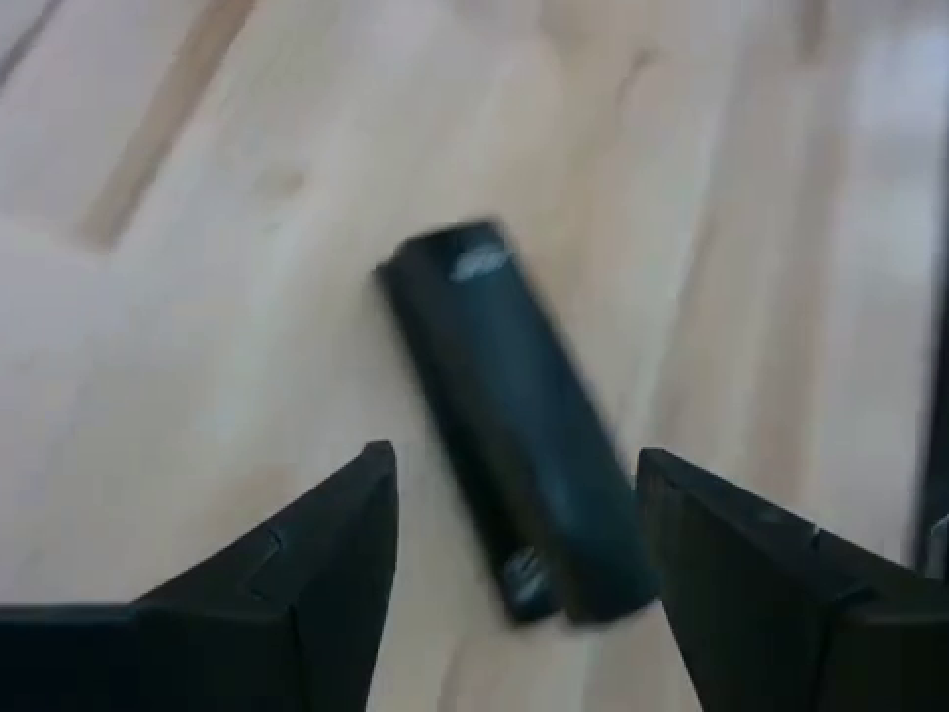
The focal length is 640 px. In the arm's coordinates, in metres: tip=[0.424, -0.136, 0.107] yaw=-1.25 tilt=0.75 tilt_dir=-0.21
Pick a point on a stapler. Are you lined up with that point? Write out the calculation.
Stapler: at (505, 428)
Spot straight below the gripper: (371, 503)
Gap right in the picture ≈ 0.018 m
Gap up in the picture ≈ 0.015 m
Picture right, in the arm's axes = (cos(yaw), sin(yaw)) = (cos(-1.25), sin(-1.25)) = (0.315, -0.949)
Picture up, in the arm's axes = (-sin(yaw), cos(yaw)) = (0.949, 0.315)
Move = gap right · picture right + gap up · picture up = 0.018 · (0.315, -0.949) + 0.015 · (0.949, 0.315) = (0.020, -0.012) m
Target = tip + move = (0.424, -0.136) + (0.020, -0.012) = (0.444, -0.148) m
Length of the move = √(0.020² + (-0.012)²) = 0.023 m
Lined up (within 0.02 m)? 0.023 ≥ 0.02, so no
